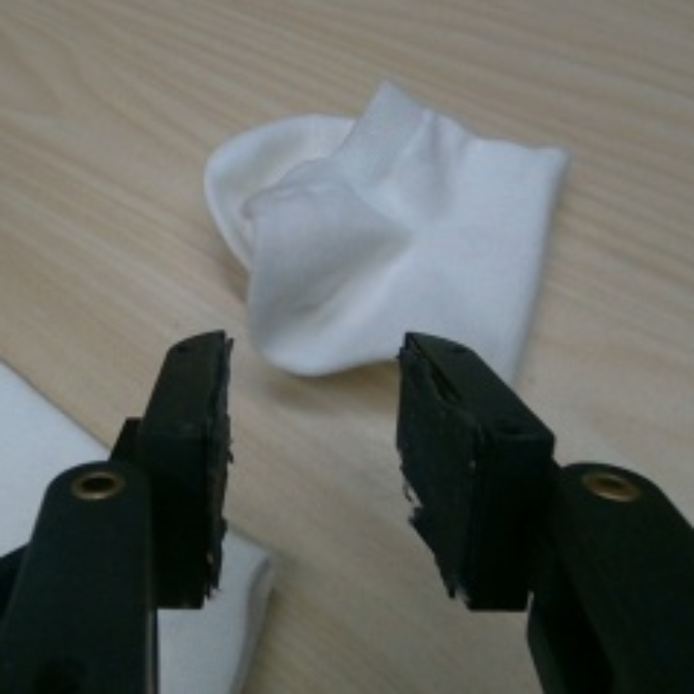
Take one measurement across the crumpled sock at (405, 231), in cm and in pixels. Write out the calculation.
True size ~ 9.0 cm
Endpoints: (218, 226), (547, 236)
Apparent size = sqrt((547 - 218)**2 + (236 - 226)**2) = 329 px
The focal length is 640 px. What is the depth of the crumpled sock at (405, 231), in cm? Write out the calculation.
Depth = focal length * true size / apparent size = 640 * 9.0 / 329 = 17.5 cm
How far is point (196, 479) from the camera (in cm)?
7.3
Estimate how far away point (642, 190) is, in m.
0.192
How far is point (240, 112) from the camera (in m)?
0.223
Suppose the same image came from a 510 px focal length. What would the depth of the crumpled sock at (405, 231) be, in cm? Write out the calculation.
Depth = focal length * true size / apparent size = 510 * 9.0 / 329 = 14.0 cm
